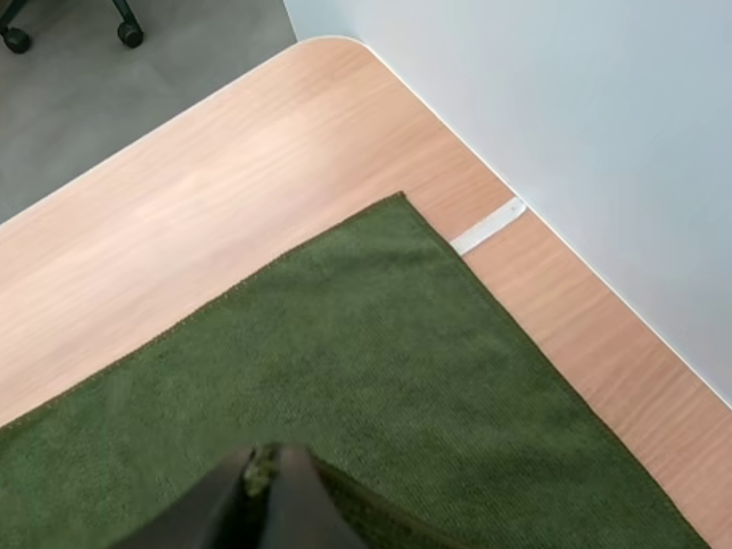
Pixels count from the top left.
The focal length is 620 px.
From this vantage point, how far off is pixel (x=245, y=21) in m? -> Somewhere near 1.572 m.
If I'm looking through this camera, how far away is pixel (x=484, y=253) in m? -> 0.366 m, roughly.
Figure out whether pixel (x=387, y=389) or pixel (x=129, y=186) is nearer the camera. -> Pixel (x=387, y=389) is the nearer one.
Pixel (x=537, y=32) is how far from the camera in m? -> I'd estimate 0.263 m.
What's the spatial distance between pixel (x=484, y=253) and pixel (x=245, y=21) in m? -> Somewhere around 1.409 m.
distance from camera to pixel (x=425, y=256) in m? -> Maybe 0.368 m.
